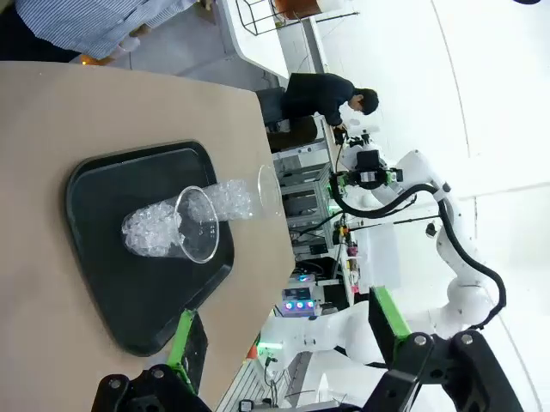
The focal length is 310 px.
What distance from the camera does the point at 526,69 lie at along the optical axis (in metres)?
2.89

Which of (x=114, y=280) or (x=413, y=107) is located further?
(x=413, y=107)

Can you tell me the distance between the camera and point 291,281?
9.916ft

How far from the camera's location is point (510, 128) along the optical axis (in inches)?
128.88

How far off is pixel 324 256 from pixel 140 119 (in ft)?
9.35

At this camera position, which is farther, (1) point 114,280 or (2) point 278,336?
(2) point 278,336

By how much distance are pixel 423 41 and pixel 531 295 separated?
3.59 metres

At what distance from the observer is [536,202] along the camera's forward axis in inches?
135.61

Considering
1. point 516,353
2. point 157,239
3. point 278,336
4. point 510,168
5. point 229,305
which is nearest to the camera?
point 157,239

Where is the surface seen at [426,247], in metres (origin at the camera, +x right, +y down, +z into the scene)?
(2.011, 0.347, 3.989)

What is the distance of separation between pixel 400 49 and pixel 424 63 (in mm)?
356

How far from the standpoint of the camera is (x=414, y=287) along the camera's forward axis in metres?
4.21

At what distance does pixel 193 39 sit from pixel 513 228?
4684 mm

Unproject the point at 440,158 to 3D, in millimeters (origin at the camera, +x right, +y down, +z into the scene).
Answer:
(2132, -868, 3748)

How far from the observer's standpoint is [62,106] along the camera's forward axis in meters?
0.28

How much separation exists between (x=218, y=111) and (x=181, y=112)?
15.5 centimetres

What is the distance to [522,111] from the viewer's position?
312.7cm

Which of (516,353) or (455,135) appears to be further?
(455,135)

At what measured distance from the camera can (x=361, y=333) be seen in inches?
32.66

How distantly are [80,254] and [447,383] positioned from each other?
1.150 ft

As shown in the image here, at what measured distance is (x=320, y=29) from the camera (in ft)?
11.74

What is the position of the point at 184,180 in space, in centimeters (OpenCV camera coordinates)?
(-17.0, -7.3, 51.8)

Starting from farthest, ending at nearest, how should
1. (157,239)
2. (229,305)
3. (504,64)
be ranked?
1. (504,64)
2. (229,305)
3. (157,239)
